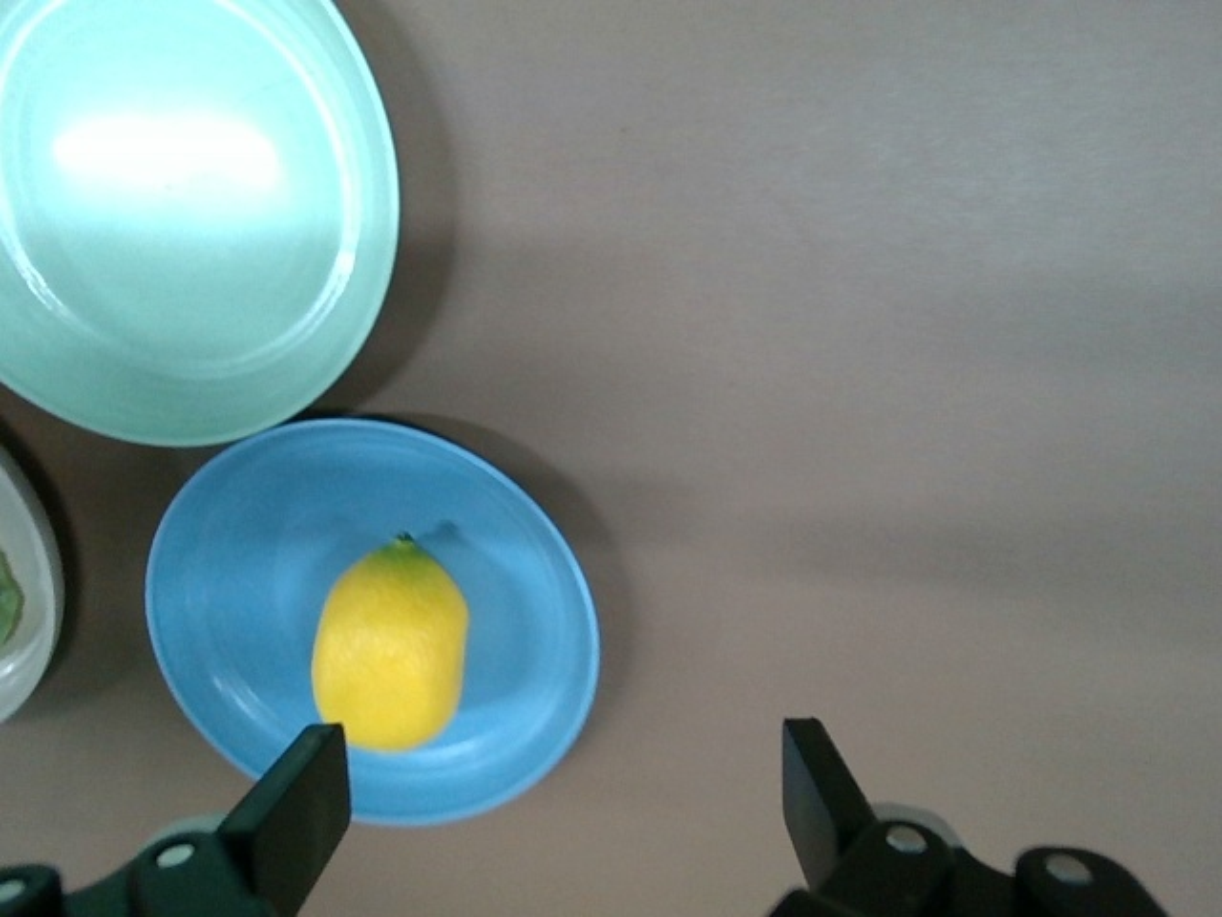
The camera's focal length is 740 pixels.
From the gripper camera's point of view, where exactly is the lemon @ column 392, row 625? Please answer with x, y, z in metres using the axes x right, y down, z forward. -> (-0.086, 0.063, 0.283)
